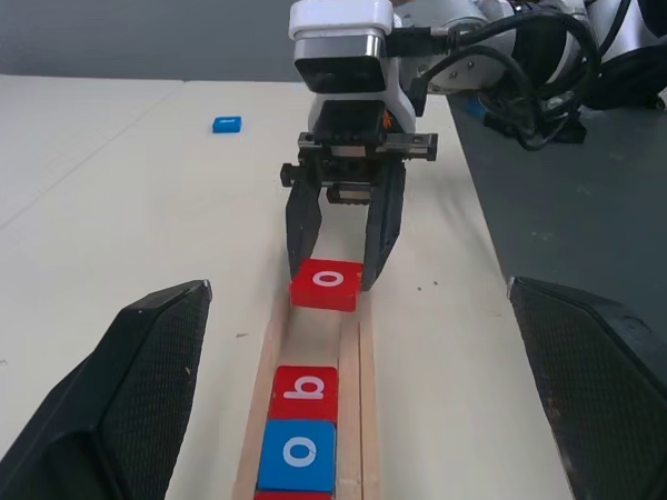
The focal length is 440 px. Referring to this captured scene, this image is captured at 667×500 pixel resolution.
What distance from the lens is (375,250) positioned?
0.724 ft

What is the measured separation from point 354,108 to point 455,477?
7.26 inches

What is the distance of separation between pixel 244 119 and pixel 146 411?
0.519m

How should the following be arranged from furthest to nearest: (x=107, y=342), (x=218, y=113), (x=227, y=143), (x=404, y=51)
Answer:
(x=218, y=113)
(x=227, y=143)
(x=404, y=51)
(x=107, y=342)

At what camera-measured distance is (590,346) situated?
74 mm

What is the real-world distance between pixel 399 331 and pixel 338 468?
0.094m

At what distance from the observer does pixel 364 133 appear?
22.3 cm

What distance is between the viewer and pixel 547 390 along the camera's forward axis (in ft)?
0.285

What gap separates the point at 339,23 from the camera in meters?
0.185

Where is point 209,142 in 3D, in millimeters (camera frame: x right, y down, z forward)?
(-137, -119, 485)

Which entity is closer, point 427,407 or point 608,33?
point 427,407

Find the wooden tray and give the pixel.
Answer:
(354, 352)

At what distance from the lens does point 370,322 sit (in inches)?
10.07

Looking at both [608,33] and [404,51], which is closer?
[404,51]

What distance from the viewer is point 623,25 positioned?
288mm

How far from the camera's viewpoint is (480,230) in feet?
1.133

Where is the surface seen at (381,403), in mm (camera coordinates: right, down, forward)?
(24, 77, 219)

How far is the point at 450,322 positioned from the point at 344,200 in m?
0.098
